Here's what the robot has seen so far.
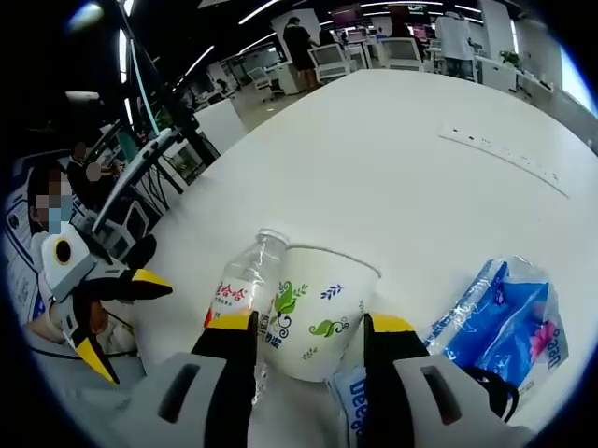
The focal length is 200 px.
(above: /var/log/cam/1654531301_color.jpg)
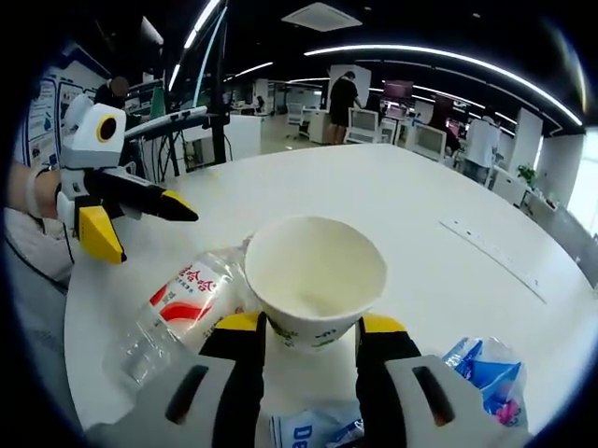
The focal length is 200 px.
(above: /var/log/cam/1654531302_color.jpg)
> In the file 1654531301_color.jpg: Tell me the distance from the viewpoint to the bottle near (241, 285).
13.2 cm
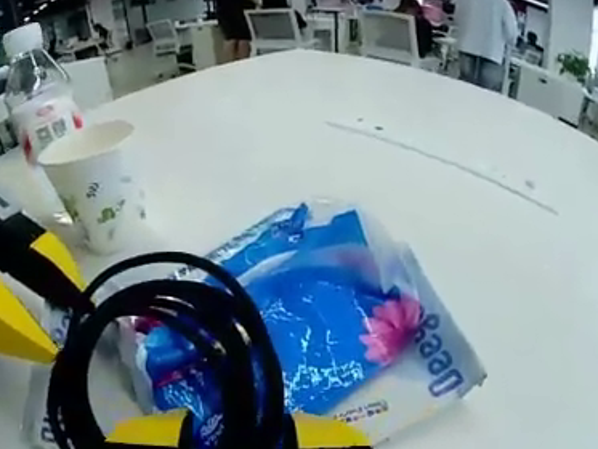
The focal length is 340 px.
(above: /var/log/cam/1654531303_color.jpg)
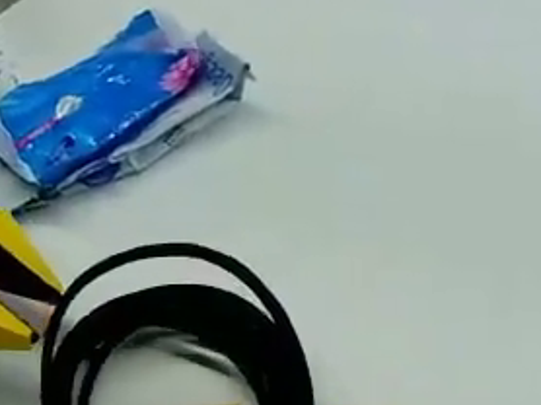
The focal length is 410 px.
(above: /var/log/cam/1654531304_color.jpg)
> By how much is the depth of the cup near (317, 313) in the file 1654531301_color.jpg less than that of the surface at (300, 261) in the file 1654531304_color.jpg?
6.6 cm
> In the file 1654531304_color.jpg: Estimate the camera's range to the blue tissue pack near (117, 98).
23.5 cm
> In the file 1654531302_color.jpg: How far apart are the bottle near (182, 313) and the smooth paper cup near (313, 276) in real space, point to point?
8.1 cm
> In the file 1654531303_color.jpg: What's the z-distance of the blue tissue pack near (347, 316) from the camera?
15.4 cm
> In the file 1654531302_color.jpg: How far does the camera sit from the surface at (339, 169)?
44.3 cm
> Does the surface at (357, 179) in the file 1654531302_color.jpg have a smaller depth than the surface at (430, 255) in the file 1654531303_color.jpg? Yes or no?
no
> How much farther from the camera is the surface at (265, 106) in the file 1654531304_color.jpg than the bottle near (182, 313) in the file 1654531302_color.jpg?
16.0 cm
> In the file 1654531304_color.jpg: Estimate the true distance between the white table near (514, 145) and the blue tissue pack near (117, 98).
23.5 cm
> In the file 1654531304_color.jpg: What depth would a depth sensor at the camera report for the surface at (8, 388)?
13.9 cm
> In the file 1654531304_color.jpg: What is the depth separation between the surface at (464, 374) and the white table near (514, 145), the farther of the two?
7.4 cm
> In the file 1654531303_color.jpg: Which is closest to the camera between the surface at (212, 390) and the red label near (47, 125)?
the surface at (212, 390)
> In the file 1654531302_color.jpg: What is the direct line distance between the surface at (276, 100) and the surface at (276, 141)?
208.2 cm
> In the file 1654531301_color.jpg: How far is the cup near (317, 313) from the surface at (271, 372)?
9.2 cm
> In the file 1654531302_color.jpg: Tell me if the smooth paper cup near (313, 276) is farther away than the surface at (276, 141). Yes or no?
no
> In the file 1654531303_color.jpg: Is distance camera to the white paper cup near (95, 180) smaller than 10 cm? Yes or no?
no
